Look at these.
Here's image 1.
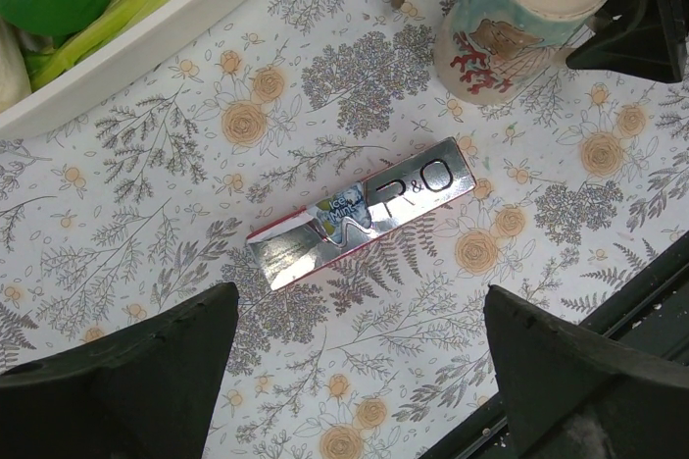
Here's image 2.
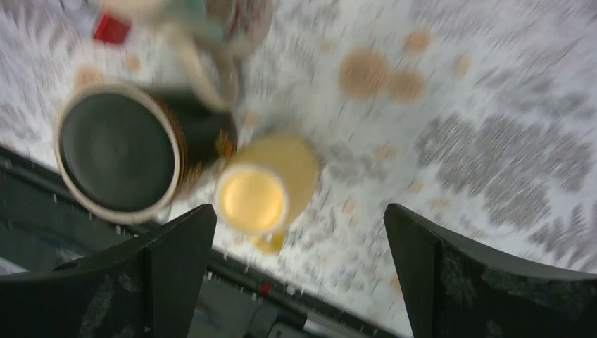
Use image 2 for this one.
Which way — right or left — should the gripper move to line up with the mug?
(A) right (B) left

(B)

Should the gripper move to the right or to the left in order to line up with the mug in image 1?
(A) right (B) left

(A)

